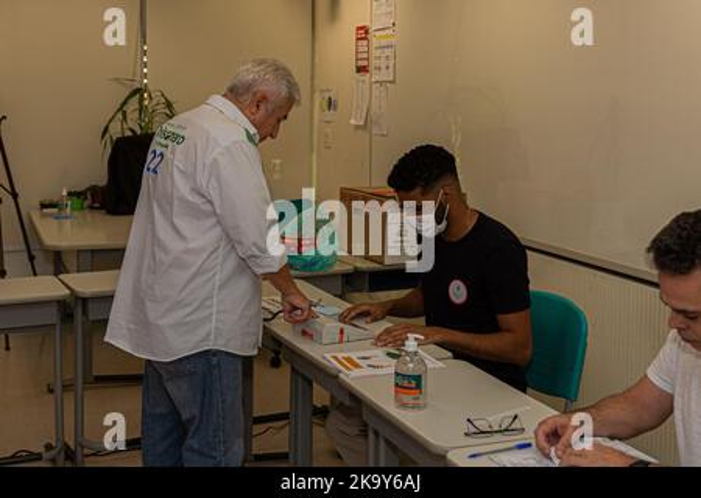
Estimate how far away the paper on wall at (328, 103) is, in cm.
562.9
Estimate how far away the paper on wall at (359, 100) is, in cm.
505.7
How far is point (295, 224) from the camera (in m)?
3.609
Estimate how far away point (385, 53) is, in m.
4.699
